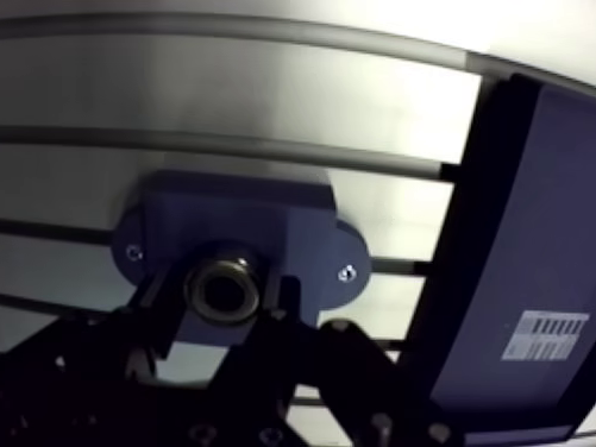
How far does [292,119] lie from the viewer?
18.0cm

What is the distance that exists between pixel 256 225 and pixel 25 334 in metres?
0.173

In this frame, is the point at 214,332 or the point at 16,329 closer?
the point at 214,332

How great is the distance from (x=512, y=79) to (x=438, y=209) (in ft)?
0.222

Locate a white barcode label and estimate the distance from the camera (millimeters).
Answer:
[546, 334], 228 millimeters

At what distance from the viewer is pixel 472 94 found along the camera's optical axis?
174 millimetres

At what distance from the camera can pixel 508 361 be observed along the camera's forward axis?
236 millimetres

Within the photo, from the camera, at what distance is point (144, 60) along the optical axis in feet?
0.550

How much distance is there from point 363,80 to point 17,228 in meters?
0.186

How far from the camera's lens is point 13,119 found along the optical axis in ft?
0.576

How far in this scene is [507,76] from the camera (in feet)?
0.579

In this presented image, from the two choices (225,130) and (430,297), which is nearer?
(225,130)

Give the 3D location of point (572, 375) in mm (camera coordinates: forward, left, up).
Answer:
(245, -179, -98)

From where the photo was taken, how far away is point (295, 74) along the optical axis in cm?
17.2

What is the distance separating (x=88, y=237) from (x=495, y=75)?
20.4 cm

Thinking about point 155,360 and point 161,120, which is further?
point 161,120

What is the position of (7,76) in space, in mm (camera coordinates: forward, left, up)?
(167, 130, 67)

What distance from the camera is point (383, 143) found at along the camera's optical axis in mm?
185
